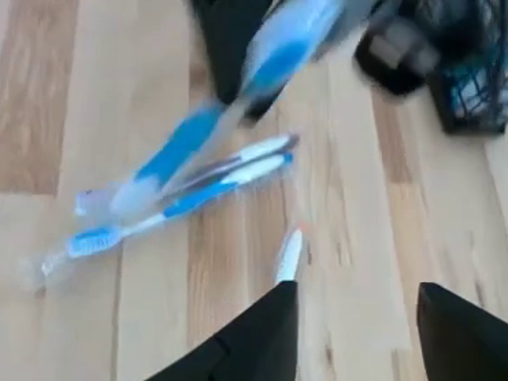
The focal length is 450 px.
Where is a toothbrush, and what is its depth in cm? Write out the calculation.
Location: (102, 237)
Opposite edges: (27, 276), (269, 156)
Size in pixels = √((269 - 27)² + (276 - 156)²) = 270 px
Physical size ≈ 19.1 cm
Distance = focal length × physical size / size in pixels = 450 × 19.1 / 270 = 31.8 cm
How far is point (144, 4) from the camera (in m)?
0.385
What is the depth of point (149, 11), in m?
0.384
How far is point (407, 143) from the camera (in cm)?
43.7
